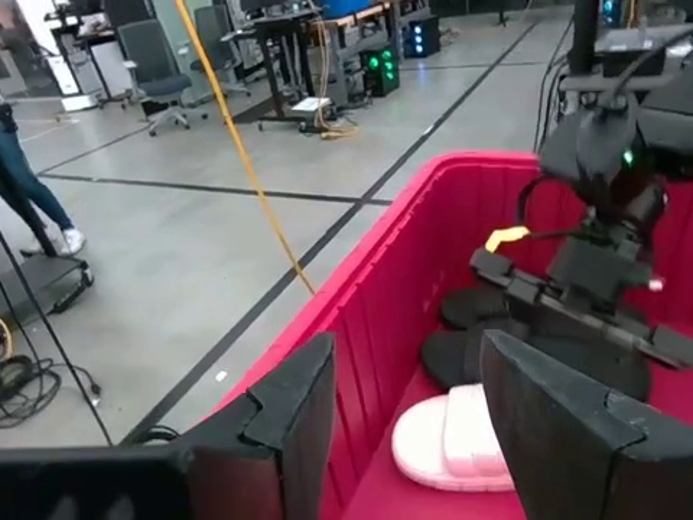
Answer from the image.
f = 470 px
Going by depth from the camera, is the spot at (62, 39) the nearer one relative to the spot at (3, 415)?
No.
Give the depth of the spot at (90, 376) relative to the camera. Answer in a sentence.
I'd say 6.5 ft.
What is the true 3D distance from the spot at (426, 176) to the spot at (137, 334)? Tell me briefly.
Around 6.6 ft.
